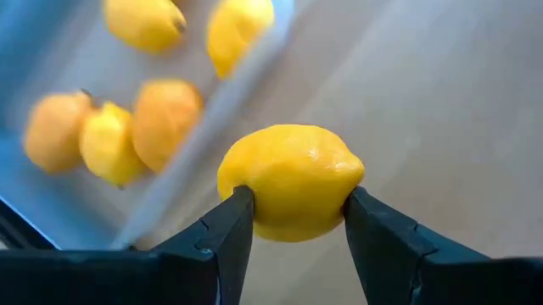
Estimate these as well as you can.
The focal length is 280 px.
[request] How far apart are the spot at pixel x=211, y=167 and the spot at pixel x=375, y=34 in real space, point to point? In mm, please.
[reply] Straight line: 184 mm.
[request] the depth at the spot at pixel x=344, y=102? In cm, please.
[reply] Depth: 23.6 cm.
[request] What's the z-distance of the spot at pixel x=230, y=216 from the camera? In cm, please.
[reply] 8.1 cm from the camera.
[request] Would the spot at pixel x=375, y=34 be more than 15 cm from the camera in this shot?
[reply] yes
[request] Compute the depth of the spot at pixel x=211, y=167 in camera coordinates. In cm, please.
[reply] 25.2 cm or so.
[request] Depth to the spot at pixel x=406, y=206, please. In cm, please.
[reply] Looks like 23.1 cm.
